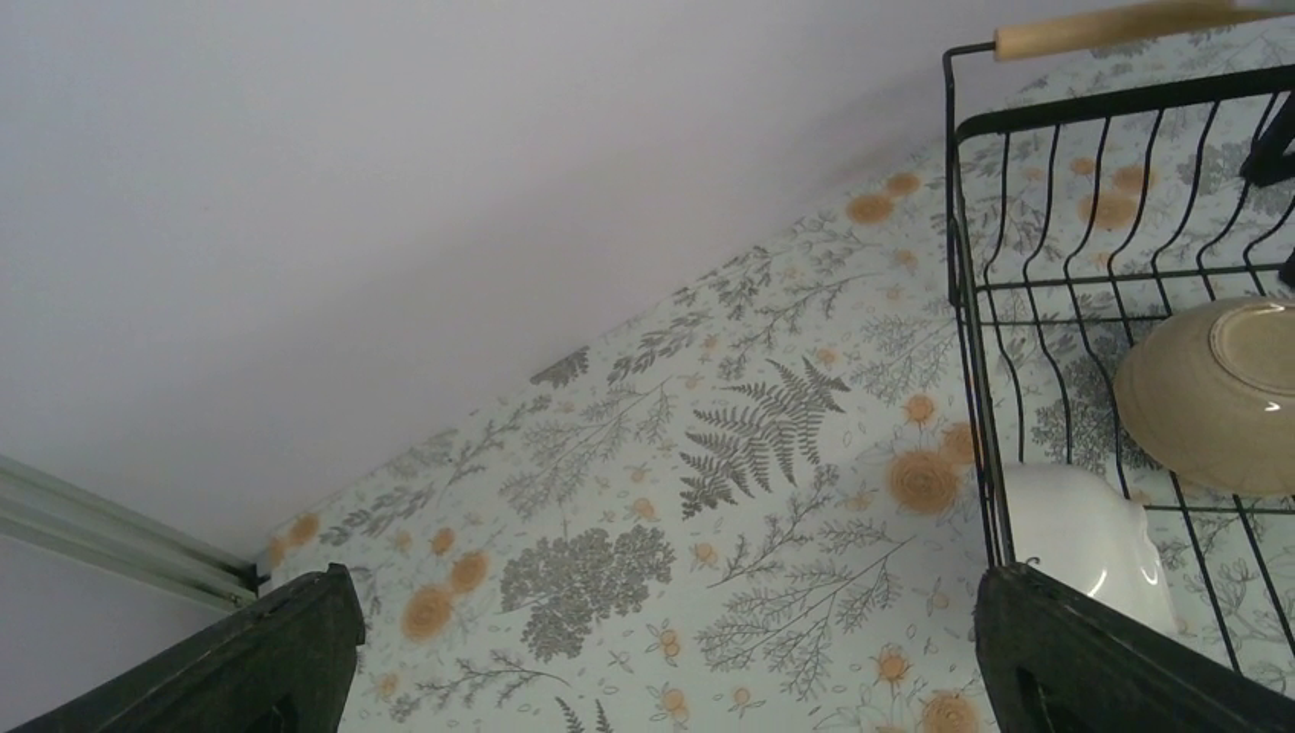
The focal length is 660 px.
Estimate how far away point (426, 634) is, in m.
0.475
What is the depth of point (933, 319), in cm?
50.6
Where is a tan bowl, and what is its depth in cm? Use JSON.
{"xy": [1207, 373], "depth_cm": 34.7}
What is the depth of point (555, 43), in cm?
40.2
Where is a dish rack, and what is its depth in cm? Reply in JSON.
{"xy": [1112, 228], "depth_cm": 50.6}
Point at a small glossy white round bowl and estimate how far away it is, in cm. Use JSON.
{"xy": [1077, 523], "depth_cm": 28.4}
